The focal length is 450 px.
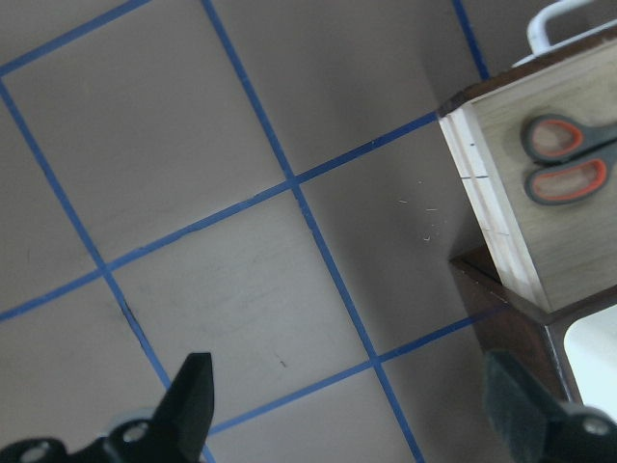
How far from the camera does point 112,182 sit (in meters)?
0.50

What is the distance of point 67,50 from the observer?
48.3 cm

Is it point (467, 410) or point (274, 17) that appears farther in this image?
point (467, 410)

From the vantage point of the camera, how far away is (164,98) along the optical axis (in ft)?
1.61

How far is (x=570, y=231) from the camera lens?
0.38 m

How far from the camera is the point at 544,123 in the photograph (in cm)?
37.6

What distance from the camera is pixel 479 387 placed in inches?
20.89

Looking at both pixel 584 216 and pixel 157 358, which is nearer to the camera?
pixel 584 216

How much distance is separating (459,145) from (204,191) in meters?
0.27

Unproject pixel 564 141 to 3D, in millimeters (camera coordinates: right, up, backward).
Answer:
(214, 76, -378)

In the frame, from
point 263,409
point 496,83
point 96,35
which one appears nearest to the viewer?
point 496,83

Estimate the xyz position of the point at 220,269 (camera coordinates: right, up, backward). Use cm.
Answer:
(-10.6, -4.5, -50.9)

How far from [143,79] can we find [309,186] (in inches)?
8.52

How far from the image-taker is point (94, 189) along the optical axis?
19.49 inches

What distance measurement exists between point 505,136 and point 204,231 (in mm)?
320

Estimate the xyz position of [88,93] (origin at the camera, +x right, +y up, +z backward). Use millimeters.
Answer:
(-246, 150, -488)

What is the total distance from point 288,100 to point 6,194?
12.99 inches

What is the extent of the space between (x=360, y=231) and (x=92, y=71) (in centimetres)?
34.3

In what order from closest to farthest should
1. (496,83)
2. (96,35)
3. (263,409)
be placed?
(496,83) → (96,35) → (263,409)

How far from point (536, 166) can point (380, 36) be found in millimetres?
224

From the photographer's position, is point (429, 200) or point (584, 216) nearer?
point (584, 216)

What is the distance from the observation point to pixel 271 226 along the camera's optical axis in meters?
0.50

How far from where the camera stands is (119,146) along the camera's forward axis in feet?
1.62
